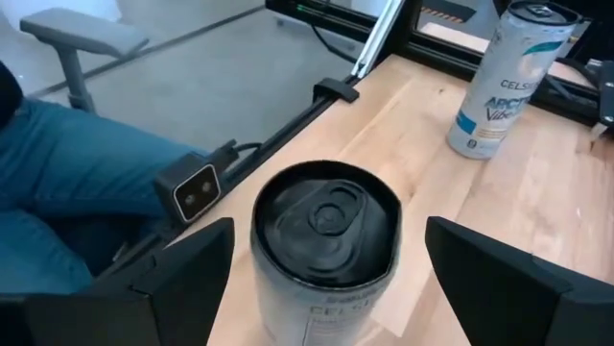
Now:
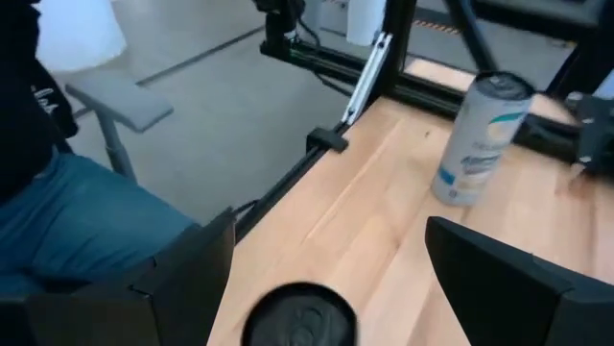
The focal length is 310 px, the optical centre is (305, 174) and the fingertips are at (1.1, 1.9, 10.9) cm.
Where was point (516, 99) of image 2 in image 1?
[557, 25]
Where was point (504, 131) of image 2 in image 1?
[538, 65]
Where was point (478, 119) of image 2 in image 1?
[510, 51]
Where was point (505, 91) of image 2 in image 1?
[543, 18]
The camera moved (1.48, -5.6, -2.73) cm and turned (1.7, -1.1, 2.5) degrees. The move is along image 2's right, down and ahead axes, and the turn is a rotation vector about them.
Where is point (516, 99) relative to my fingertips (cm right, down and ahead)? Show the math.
In image 1: (557, 25)
Lens distortion: small
Corrected for the turn = (557, 25) rotated by (-1.7, 1.1, -2.5) degrees = (557, 23)
Parallax in y = 23 - 99 = -76 px
Pixels from centre = 23 - 174 = -151 px
Depth = (focal length * move down - pixels from centre * move ahead) / parallax = (310 * (-5.6) - (-151) * (-2.73)) / (-76) = (-1736 - 412.23) / (-76) = -2148.23 / (-76) = 28.3 cm
Right of the camera ≈ 19.6 cm
Down from the camera ≈ -6.9 cm
Offset = (right, down, depth) - fingertips = (19.6, -6.9, 28.3) - (1.1, 1.9, 10.9) = (18.5, -8.8, 17.4) cm
Between the fingers? no
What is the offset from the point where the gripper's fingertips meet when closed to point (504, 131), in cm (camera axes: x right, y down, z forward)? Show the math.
In image 1: (538, 65)
Lens distortion: small
Corrected for the turn = (538, 65) rotated by (-1.7, 1.1, -2.5) degrees = (540, 64)
Parallax in y = 64 - 131 = -67 px
Pixels from centre = 64 - 174 = -110 px
Depth = (focal length * move down - pixels from centre * move ahead) / parallax = (310 * (-5.6) - (-110) * (-2.73)) / (-67) = (-1736 - 300.3) / (-67) = -2036.3 / (-67) = 30.4 cm
Right of the camera ≈ 19.7 cm
Down from the camera ≈ -4.2 cm
Offset = (right, down, depth) - fingertips = (19.7, -4.2, 30.4) - (1.1, 1.9, 10.9) = (18.6, -6.1, 19.5) cm
Between the fingers? no
